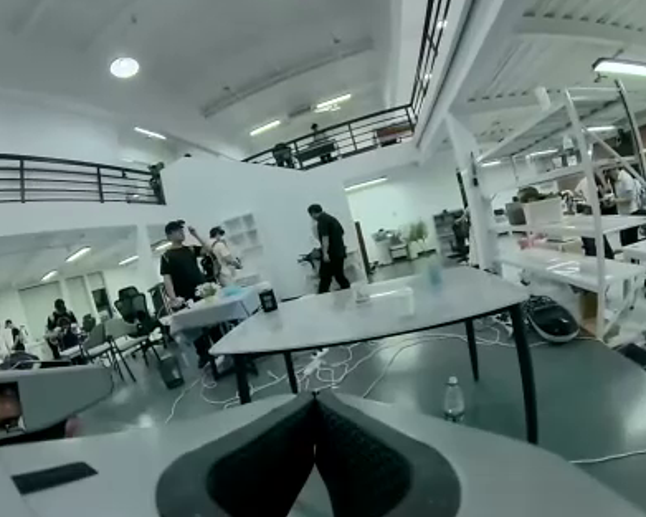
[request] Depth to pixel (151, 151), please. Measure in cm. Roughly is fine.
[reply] 537
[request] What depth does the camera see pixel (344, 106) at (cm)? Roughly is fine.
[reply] 633
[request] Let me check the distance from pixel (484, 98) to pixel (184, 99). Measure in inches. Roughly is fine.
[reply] 271
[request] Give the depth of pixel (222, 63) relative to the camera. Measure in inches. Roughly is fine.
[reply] 190
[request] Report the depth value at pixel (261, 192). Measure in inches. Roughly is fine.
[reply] 182
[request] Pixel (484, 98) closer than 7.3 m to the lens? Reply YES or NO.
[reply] YES
